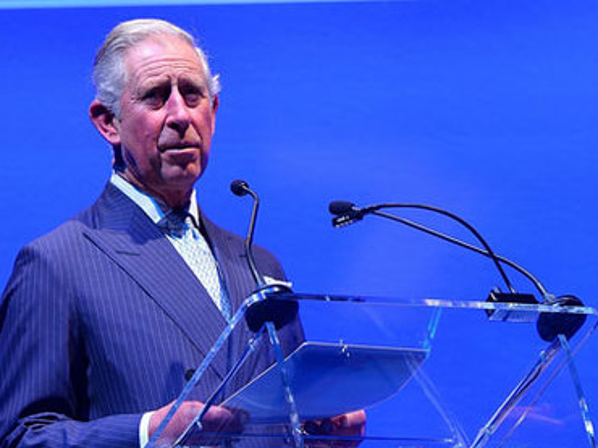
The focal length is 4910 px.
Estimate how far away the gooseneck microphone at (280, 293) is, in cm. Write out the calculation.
Edge pixels: (242, 180), (259, 333)
Real size across the view ≈ 20.7 cm
Apparent size = √((259 - 242)² + (333 - 180)²) = 154 px
Depth = focal length · real size / apparent size = 4910 · 20.7 / 154 = 660.0 cm
